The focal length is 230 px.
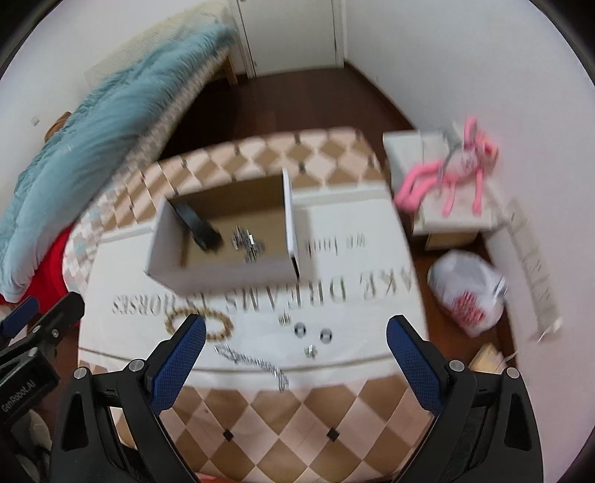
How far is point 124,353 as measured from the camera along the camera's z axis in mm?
252

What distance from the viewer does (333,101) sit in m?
1.294

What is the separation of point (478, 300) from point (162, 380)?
0.689 meters

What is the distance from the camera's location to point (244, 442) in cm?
19.4

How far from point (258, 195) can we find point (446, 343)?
28.16 inches

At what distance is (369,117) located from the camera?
1.172 metres

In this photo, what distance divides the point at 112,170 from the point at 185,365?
62.3 centimetres

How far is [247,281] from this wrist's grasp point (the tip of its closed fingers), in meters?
0.150

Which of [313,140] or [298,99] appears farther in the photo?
[298,99]

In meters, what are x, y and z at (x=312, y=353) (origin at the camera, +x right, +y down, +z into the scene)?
(0.019, 0.112, 0.240)

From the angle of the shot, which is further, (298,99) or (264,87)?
(264,87)

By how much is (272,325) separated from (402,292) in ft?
0.536

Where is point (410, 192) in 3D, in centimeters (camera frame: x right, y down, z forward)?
(34.4, -18.2, 61.0)

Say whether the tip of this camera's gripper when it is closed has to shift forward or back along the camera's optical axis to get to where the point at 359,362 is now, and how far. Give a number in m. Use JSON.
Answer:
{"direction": "forward", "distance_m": 0.099}

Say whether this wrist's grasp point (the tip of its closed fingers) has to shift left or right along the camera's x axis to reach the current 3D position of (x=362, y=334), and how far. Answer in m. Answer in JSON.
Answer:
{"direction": "right", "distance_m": 0.075}

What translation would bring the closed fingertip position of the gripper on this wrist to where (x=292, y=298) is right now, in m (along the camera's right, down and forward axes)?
(-0.005, 0.018, 0.143)

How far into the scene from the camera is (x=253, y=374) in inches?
9.23

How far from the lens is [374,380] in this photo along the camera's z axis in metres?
0.217

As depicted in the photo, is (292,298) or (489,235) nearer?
(292,298)

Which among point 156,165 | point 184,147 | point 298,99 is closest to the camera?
point 156,165

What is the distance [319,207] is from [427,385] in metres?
0.289

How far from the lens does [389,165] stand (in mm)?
753

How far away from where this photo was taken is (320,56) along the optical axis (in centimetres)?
156.6

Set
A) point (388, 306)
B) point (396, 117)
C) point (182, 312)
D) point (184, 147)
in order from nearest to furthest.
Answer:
point (388, 306) → point (182, 312) → point (396, 117) → point (184, 147)

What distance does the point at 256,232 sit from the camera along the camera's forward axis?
319mm

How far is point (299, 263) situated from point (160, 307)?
0.210 metres

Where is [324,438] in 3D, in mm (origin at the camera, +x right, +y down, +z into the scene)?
(31, 206, 191)
